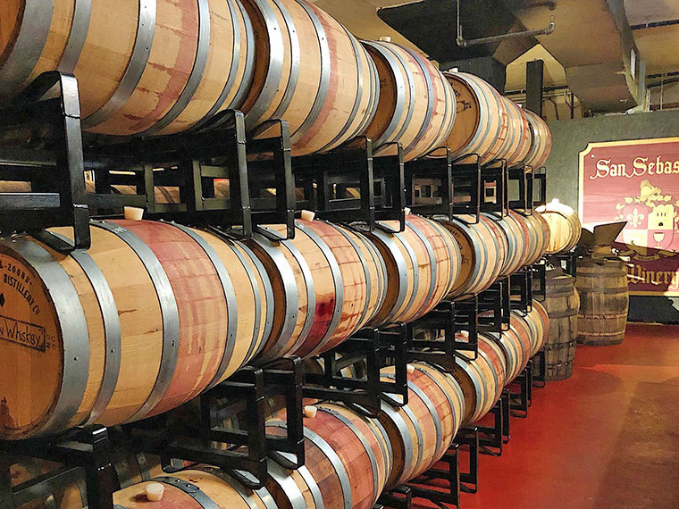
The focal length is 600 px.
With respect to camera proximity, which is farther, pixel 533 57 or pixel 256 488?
pixel 533 57

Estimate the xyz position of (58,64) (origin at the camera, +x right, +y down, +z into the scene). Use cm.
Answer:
(-59, -40, 124)

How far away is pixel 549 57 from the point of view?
971cm

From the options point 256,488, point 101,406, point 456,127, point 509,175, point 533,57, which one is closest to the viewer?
point 101,406

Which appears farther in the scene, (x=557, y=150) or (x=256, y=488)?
(x=557, y=150)

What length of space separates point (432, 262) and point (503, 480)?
6.74 ft

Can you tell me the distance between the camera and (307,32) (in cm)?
204

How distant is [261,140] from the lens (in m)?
1.93

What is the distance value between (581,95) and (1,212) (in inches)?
353

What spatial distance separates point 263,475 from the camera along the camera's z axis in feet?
6.30

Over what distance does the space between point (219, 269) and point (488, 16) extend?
192 inches

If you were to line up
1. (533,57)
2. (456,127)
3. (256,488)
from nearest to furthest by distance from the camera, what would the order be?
(256,488), (456,127), (533,57)

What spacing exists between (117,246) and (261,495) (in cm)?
102

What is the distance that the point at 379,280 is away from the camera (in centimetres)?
250

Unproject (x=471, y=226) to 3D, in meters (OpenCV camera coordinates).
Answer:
(0.83, -0.18, 3.78)

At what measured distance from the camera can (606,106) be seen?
32.1 ft

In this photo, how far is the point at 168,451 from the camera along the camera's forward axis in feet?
6.50

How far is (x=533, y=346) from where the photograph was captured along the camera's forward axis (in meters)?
5.45

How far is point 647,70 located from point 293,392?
11.4 metres

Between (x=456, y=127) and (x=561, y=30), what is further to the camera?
(x=561, y=30)

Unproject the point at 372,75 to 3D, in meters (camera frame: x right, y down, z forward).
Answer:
(0.13, -0.74, 2.48)

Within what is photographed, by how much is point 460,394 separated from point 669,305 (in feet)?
24.3

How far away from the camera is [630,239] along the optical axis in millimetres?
9667
